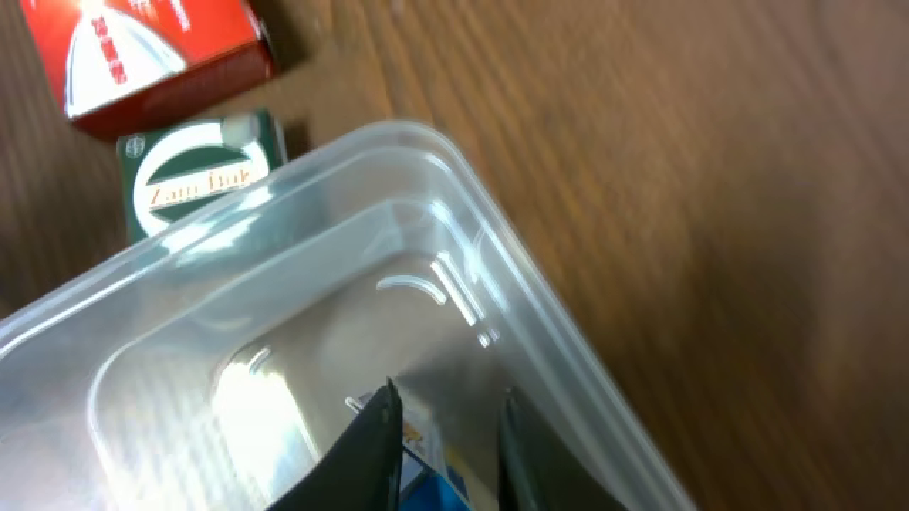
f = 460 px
How much approach distance remains between the fingertips and the red box at x=147, y=58, in centimeters? -> Approximately 13.7 cm.
How much approach distance remains between the fingertips and the dark green ointment box at x=191, y=162, in centimeters? -> Approximately 11.3 cm.
How much approach distance remains between the fingertips and the container at x=345, y=277, in centimeters? -> Approximately 11.1 cm.
how much to nudge the hand left or right for the red box at x=147, y=58
[centimeters] -> Left 12.9 cm.
